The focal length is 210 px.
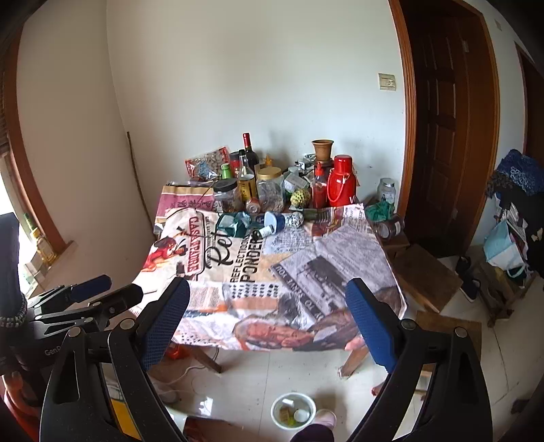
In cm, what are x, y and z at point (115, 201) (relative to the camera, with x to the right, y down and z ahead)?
(-80.3, -12.5, 89.3)

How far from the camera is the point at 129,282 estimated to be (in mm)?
962

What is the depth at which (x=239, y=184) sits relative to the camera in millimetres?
795

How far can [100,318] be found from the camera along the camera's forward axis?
97 mm

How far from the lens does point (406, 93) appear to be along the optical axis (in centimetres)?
67.9

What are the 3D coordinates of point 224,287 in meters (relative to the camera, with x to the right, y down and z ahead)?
(-0.106, 0.159, 0.512)

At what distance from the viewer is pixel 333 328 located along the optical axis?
40.8 centimetres

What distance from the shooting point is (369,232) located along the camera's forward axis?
597mm

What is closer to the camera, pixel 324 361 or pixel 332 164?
pixel 332 164

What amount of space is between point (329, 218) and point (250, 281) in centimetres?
35.4

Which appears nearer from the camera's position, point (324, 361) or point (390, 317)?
point (390, 317)

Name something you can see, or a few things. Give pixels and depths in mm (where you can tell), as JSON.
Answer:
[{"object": "small white bin", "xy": [277, 404], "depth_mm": 628}, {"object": "foil ball", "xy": [293, 219], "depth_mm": 664}, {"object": "wooden stool", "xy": [424, 272], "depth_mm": 701}, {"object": "crumpled green wrapper", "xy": [235, 221], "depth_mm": 685}, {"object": "dark door", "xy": [452, 119]}]

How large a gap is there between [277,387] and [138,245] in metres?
1.095

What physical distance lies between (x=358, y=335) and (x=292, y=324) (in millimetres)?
183

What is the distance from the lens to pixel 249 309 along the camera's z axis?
444 mm

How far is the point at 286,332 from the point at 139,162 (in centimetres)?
115.2

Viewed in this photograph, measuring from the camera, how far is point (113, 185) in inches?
34.65

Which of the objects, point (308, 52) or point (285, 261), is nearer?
point (285, 261)
